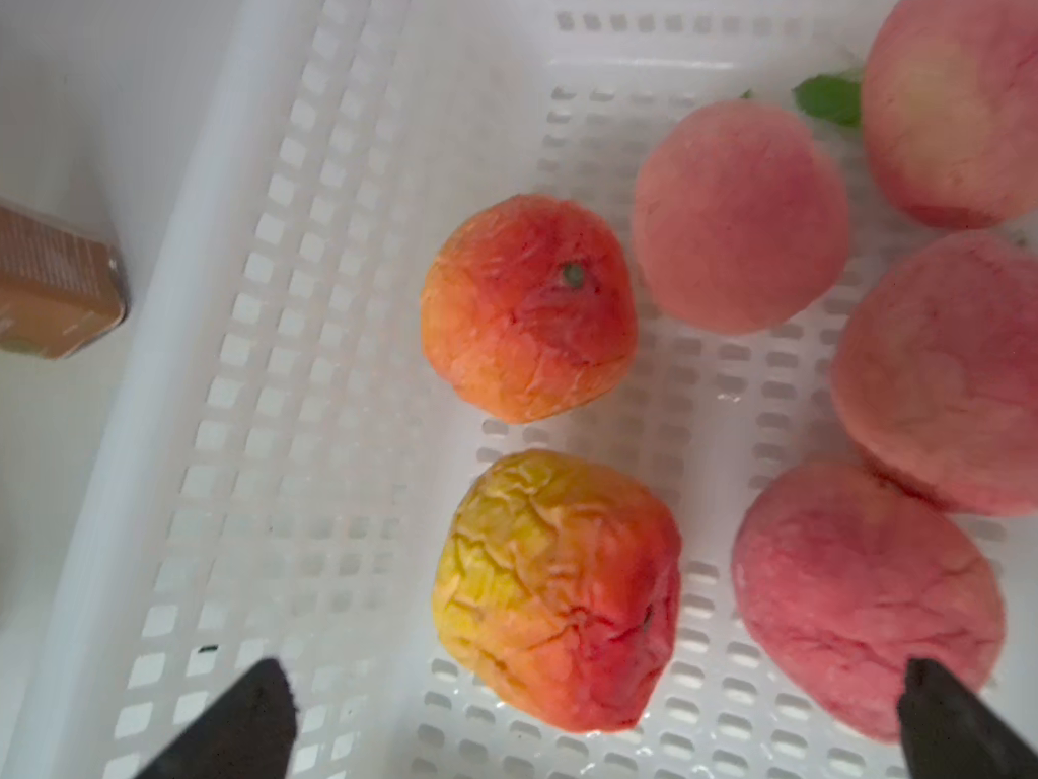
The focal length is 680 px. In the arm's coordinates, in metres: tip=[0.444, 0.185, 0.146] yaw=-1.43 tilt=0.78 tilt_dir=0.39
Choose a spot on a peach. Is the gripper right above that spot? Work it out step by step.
Peach: pixel (557, 592)
Where the gripper would land: (684, 607)
Error right in the picture: about -0.025 m
Error up in the picture: about 0.007 m
Picture right, in the arm's axes = (cos(yaw), sin(yaw)) = (cos(-1.43), sin(-1.43)) = (0.140, -0.990)
Picture up, in the arm's axes = (-sin(yaw), cos(yaw)) = (0.990, 0.140)
Move = error right * picture right + error up * picture up = -0.025 * (0.140, -0.990) + 0.007 * (0.990, 0.140) = (0.003, 0.026) m
Target = tip + move = (0.444, 0.185) + (0.003, 0.026) = (0.447, 0.211) m
Length of the move = sqrt(0.003^2 + 0.026^2) = 0.026 m
Lined up (within 0.02 m)? 0.026 >= 0.02, so no
